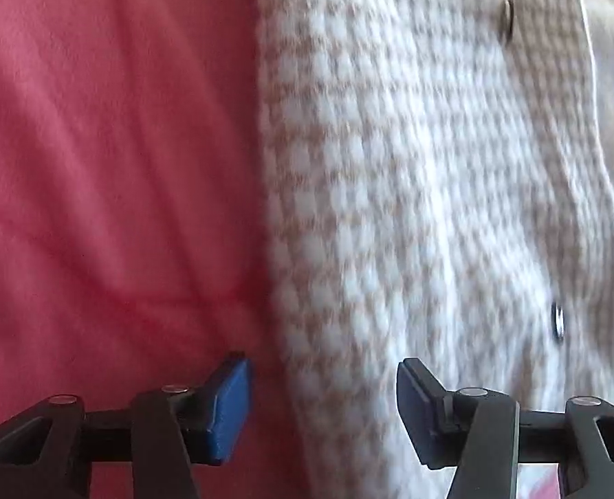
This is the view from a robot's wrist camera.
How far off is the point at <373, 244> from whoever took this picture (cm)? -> 16.3 cm.
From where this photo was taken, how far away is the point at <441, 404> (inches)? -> 4.2 in.
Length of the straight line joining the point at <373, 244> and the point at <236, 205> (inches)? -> 1.8 in.
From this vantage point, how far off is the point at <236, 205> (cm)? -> 16.0 cm.
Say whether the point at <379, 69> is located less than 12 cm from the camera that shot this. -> No.
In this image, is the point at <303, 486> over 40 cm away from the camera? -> No.
